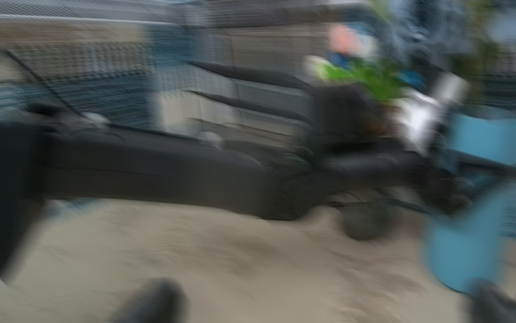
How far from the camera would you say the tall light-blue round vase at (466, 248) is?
13.8 in

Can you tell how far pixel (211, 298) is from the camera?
17.8 in

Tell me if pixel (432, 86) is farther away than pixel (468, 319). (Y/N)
Y

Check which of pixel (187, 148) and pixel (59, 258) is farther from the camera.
pixel (59, 258)

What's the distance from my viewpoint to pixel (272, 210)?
12.9 in

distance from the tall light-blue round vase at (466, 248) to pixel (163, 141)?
13.9 in

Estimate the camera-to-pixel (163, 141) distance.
11.7 in

